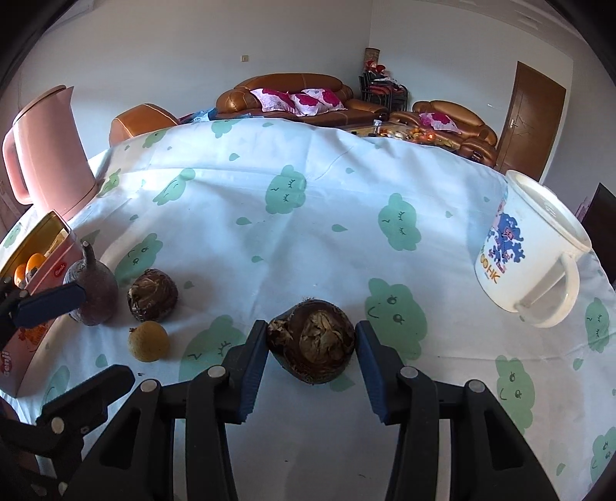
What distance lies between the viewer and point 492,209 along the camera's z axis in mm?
203

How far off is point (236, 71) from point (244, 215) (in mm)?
2811

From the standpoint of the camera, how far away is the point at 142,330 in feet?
0.354

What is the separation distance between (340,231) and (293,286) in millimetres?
74

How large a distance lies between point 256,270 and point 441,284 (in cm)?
14.5

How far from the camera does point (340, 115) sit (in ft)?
7.327

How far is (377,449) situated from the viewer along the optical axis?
9.1 cm

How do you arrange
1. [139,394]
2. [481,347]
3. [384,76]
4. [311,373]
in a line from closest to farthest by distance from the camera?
1. [139,394]
2. [311,373]
3. [481,347]
4. [384,76]

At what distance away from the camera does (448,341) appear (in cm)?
13.5

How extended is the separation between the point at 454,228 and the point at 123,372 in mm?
282

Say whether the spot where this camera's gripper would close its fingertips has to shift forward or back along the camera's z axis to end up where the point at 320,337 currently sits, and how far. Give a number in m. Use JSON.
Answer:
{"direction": "back", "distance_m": 0.024}

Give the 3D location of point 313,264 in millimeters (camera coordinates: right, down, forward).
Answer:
(2, -1, 177)

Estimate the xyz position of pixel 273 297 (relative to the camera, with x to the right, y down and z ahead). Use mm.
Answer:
(-25, 21, 155)

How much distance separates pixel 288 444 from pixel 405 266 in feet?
0.502

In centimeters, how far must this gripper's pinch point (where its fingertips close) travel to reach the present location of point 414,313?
7.3

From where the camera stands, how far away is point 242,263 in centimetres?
17.4

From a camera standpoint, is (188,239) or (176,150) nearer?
(188,239)

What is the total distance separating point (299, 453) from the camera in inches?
3.54

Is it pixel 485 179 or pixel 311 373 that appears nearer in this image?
pixel 311 373

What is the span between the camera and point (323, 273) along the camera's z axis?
0.171 meters

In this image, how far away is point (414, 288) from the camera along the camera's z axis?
16.5cm

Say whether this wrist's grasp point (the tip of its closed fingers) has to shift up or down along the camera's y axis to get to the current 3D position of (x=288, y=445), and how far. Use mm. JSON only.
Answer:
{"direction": "down", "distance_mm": 53}

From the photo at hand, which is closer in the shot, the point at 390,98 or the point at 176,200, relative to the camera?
the point at 176,200

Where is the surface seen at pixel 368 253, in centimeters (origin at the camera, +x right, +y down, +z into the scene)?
(4.7, -1.0, 18.9)

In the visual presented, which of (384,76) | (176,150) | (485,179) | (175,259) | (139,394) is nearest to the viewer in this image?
(139,394)

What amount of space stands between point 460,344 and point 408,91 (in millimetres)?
4329

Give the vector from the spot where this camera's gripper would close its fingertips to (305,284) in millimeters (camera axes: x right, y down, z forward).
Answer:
(-5, -23, 34)
